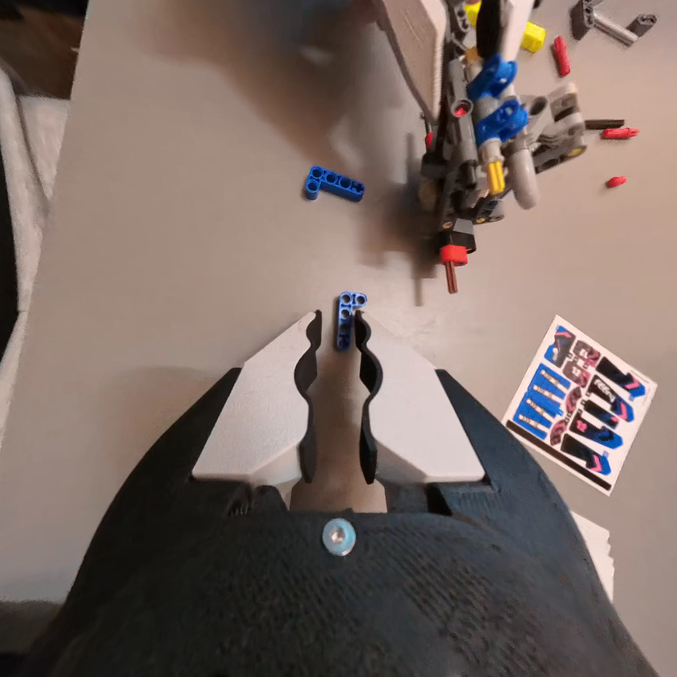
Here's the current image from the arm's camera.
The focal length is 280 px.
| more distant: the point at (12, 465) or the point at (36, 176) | the point at (36, 176) |
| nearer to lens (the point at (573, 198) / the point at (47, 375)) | the point at (47, 375) |
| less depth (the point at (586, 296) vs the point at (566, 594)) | the point at (566, 594) |
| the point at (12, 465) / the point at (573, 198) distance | 343 millimeters |
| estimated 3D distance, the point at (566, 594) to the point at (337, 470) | 117 millimeters |
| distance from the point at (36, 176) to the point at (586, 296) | 378 millimeters |
